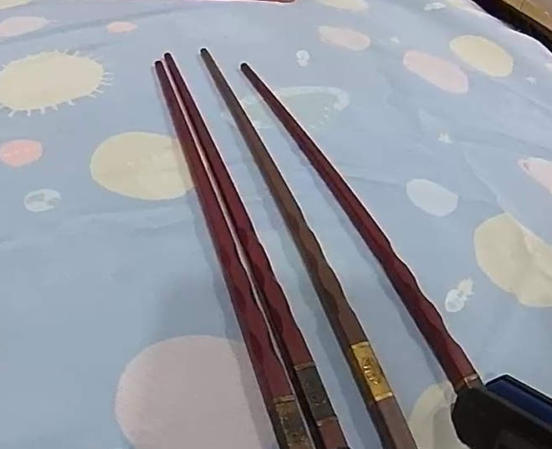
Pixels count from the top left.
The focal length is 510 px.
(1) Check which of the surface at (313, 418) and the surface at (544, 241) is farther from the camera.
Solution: the surface at (544, 241)
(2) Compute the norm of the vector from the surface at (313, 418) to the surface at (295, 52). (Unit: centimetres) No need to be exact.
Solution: around 23 centimeters
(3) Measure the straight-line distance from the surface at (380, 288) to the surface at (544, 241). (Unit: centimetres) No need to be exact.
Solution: around 10 centimeters
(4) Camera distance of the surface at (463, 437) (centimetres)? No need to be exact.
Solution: around 14 centimeters
